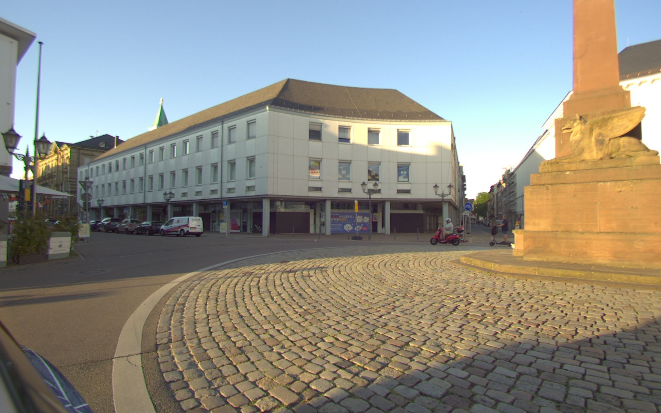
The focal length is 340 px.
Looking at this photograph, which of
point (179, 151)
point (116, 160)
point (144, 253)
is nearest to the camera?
point (144, 253)

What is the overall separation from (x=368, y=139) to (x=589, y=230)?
29.5 metres

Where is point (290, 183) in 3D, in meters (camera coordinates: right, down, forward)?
(-3.24, -2.02, 32.29)

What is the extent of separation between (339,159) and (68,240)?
968 inches

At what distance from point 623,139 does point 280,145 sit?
26843mm

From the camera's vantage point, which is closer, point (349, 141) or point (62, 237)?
point (62, 237)

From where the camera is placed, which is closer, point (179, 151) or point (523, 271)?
point (523, 271)

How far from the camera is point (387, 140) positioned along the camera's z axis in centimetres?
3568

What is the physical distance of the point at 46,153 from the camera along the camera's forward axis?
1229 cm

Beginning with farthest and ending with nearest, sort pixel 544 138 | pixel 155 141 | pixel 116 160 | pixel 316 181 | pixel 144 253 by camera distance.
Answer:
1. pixel 116 160
2. pixel 155 141
3. pixel 544 138
4. pixel 316 181
5. pixel 144 253

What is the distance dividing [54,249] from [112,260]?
7.14ft

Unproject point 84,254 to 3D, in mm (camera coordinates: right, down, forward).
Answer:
(-10555, 2087, 15034)

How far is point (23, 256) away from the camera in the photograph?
36.8 feet

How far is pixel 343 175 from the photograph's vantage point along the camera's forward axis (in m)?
34.9

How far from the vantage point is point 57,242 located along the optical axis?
12.8 meters

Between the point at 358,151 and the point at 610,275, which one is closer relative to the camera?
the point at 610,275

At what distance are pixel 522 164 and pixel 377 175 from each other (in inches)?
1845

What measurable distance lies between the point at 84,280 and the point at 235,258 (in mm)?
4667

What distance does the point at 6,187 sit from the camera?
1272 centimetres

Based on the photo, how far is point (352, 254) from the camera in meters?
12.8

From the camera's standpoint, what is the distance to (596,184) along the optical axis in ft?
25.3

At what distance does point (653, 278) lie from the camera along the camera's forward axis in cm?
623

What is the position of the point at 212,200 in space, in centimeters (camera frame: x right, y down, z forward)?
(-1210, -48, 3698)
